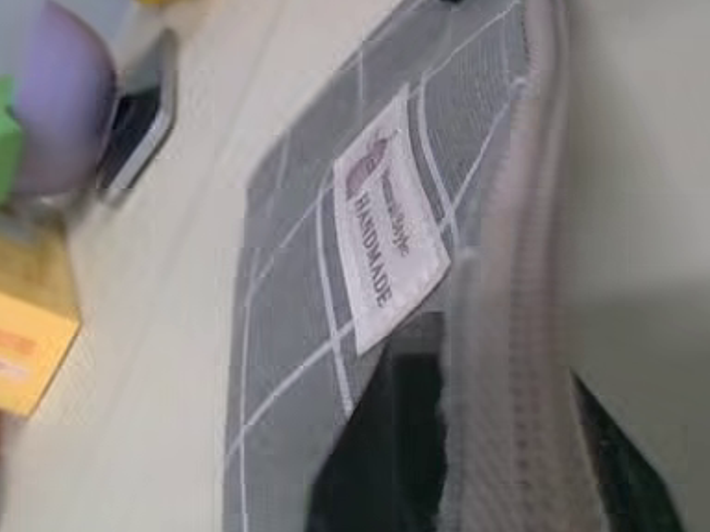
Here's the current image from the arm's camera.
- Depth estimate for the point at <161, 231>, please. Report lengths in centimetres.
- Approximately 34.3 cm.
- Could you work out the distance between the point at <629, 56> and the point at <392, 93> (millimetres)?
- roughly 65 mm
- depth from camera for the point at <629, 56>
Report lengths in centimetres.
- Depth: 13.0 cm.
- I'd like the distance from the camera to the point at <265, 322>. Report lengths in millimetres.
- That's 175 mm.
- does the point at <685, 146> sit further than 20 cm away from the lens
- no
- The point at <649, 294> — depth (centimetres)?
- The camera is 10.6 cm from the point at <649, 294>.
